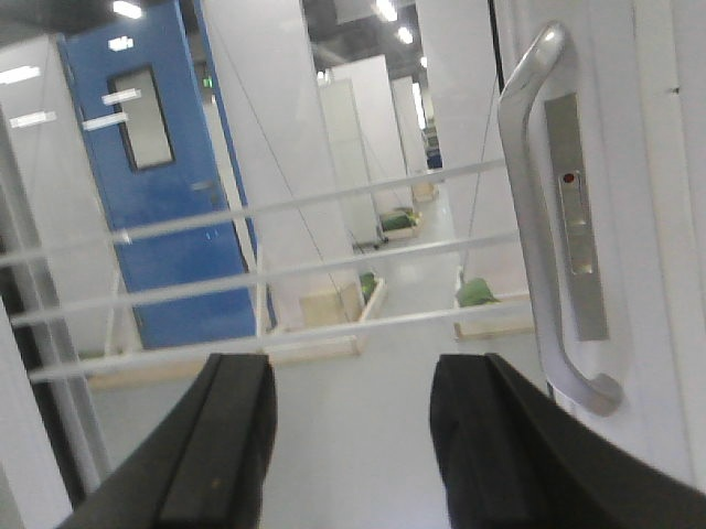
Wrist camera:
[request] please estimate depth for the spot at pixel (660,358)
[reply] roughly 49.4cm
[request] Is the camera closer to the spot at pixel (70,254) than to the spot at pixel (640,234)? True or false?
[reply] false
[request] How far away from the viewer does the spot at pixel (681,455) sit?
[reply] roughly 50.8cm
[request] how far away is the spot at pixel (445,103) from the camera in this shot
[reply] roughly 55.0cm
[request] Distance of the spot at pixel (664,133) from the lens?
[reply] roughly 45.2cm
